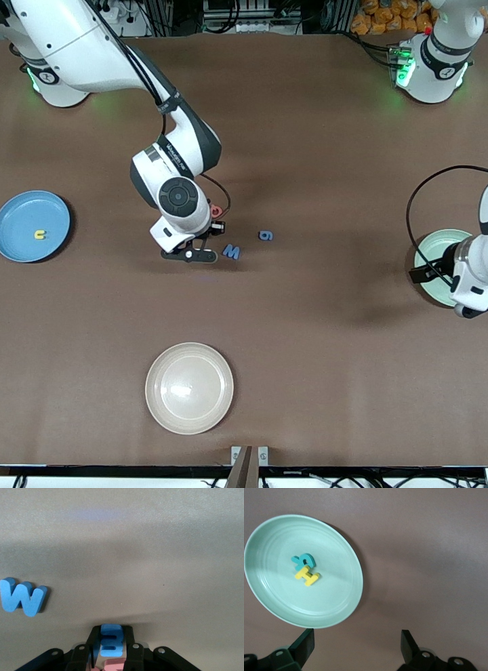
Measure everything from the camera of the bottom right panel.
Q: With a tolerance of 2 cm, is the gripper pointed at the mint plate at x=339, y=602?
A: no
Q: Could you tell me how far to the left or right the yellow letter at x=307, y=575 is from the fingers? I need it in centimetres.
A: left by 9.4 cm
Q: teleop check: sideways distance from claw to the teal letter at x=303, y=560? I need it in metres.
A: left by 0.098 m
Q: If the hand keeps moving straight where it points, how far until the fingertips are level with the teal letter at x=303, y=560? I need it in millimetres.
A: 93 mm
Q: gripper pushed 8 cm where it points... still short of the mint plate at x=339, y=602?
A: yes
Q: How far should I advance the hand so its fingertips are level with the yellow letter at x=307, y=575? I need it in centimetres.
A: 9.7 cm
